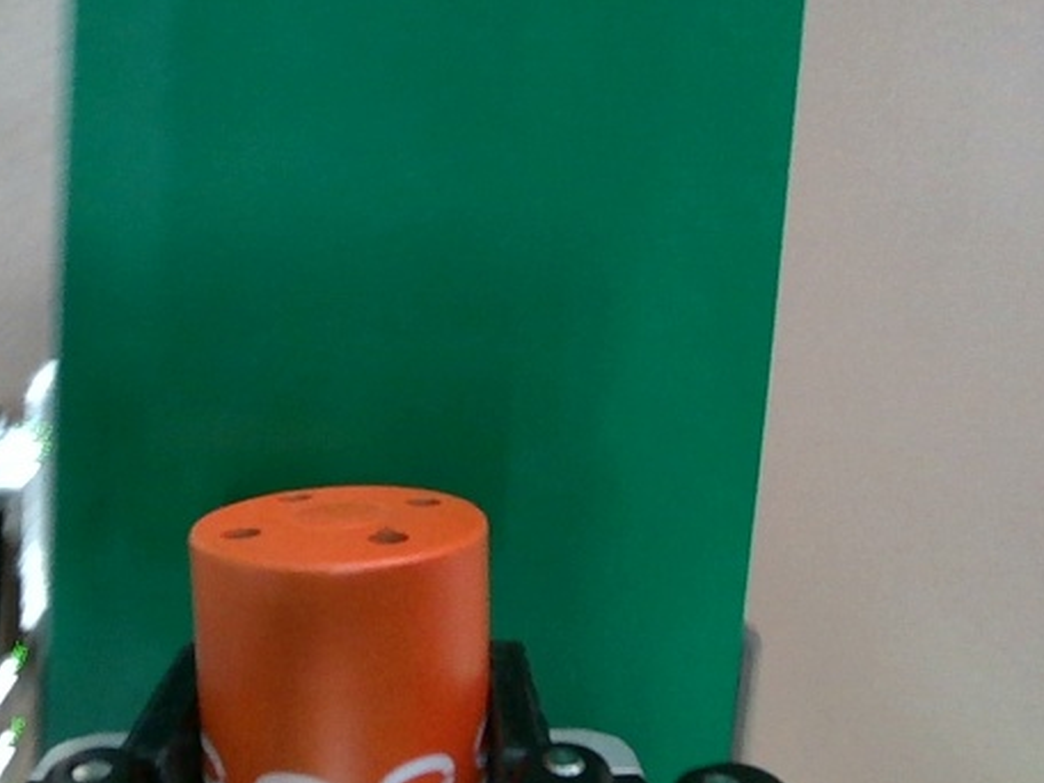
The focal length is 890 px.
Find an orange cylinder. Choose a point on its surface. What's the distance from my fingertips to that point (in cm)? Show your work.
Where the fingertips would meet: pixel (354, 688), depth ≈ 16.4 cm
Orange cylinder: pixel (339, 596), depth ≈ 11.8 cm
Ahead = object depth − fingertip depth = 11.8 − 16.4 = -4.6 cm
Right of the fingertips ≈ 0.1 cm
Down from the fingertips ≈ -3.0 cm
Straight-line distance = √(ahead² + right² + down²) = √((-4.6)² + 0.1² + (-3.0)²) = 5.5 cm
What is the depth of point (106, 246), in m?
0.159
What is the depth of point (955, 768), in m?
0.318
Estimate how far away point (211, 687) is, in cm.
12.8
